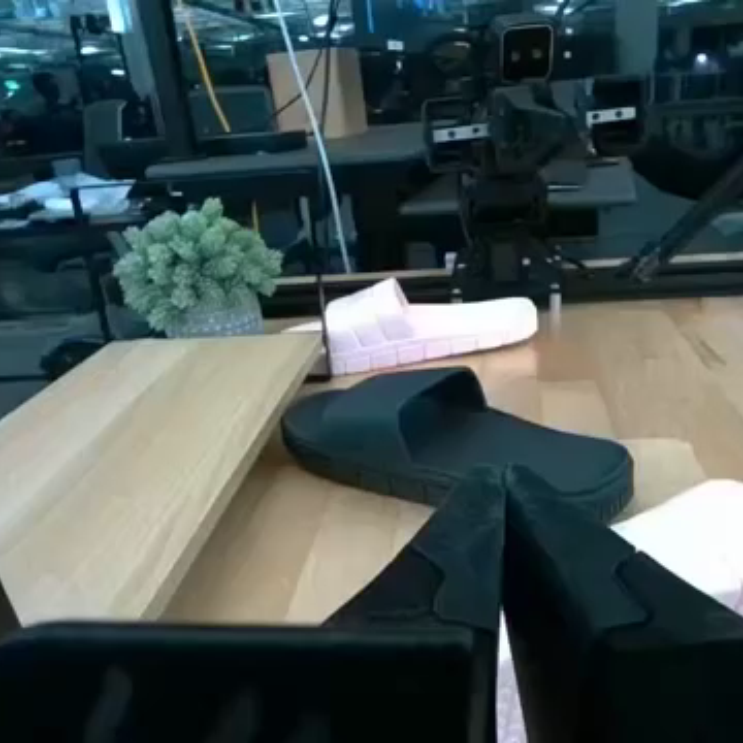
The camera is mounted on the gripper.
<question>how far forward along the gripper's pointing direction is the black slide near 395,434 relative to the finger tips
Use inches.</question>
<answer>approx. 10.5 inches</answer>
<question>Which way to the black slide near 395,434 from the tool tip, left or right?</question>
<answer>left</answer>
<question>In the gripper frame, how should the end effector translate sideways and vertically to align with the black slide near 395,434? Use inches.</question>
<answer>left 1.4 inches, down 4.4 inches</answer>
